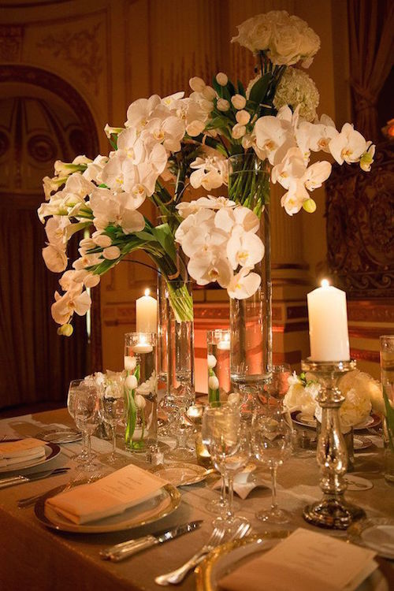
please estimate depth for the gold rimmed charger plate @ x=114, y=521 Maybe 140.3 centimeters.
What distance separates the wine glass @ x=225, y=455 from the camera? Estimated at 141.2 centimeters.
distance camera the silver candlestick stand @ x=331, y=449 I'd say 141.5 centimeters.
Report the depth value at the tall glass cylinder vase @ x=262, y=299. 173.9 centimeters.
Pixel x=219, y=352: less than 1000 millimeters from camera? no
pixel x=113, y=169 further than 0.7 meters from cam yes
